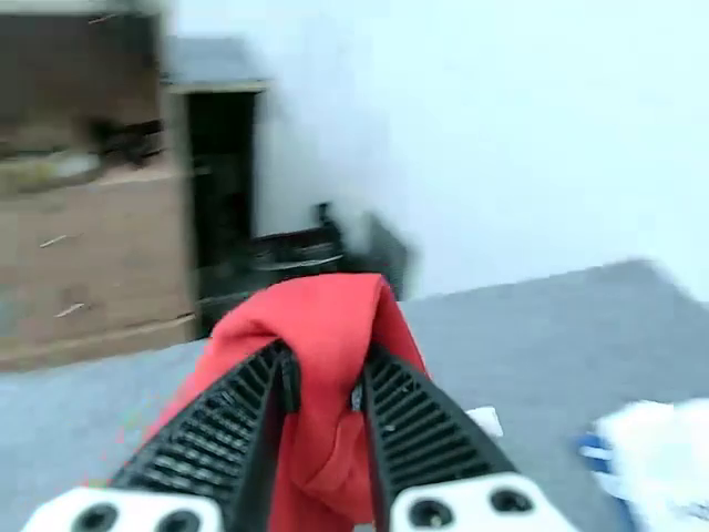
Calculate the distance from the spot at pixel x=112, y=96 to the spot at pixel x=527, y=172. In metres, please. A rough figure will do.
About 0.93 metres.
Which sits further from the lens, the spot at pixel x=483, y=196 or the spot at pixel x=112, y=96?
The spot at pixel x=112, y=96.
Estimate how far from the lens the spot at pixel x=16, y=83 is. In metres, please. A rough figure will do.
About 1.08 metres.
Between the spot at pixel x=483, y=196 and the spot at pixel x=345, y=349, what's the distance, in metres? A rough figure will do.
About 0.94 metres.
